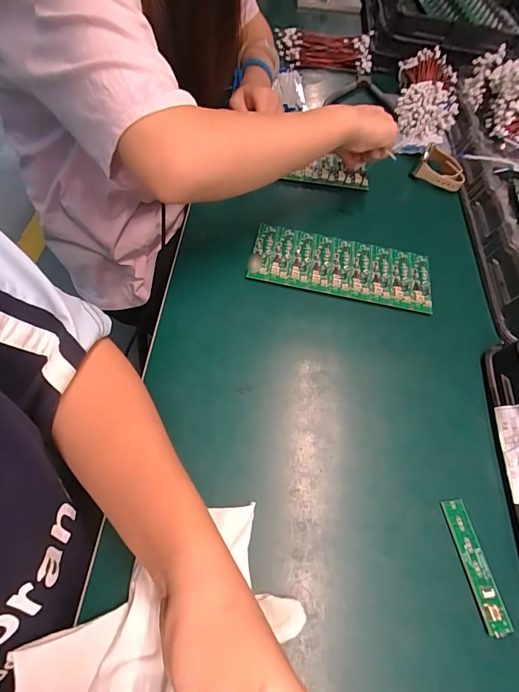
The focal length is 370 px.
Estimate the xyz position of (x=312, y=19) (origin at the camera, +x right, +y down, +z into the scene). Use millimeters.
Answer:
(117, -718, 801)

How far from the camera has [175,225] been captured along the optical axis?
0.58m

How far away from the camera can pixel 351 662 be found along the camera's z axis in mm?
242

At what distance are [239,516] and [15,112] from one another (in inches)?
19.59

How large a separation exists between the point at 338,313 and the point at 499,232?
0.21 m

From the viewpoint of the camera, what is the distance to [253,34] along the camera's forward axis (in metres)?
0.54

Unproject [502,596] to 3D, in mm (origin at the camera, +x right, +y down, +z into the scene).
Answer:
(172, 177, 266)

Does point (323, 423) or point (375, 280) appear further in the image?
point (375, 280)

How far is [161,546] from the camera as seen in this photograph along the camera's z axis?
0.20 meters

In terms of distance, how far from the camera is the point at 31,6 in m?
0.29

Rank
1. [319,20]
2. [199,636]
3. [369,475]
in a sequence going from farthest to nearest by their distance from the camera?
[319,20]
[369,475]
[199,636]

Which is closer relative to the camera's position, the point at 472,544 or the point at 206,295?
the point at 472,544

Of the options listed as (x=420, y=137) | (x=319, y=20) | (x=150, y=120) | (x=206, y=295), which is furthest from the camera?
(x=319, y=20)

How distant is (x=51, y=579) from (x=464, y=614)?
0.27 meters

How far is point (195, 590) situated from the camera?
18.1 centimetres

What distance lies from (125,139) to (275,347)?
21.1cm

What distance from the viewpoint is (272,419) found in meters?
0.32

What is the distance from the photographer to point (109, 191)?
469 millimetres

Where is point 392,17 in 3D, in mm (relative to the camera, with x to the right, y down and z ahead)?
(224, -556, 618)

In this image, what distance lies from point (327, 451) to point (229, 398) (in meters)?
0.09

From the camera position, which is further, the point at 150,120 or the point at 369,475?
the point at 369,475

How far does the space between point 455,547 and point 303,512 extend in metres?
0.11

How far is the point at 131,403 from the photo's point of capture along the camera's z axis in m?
0.27
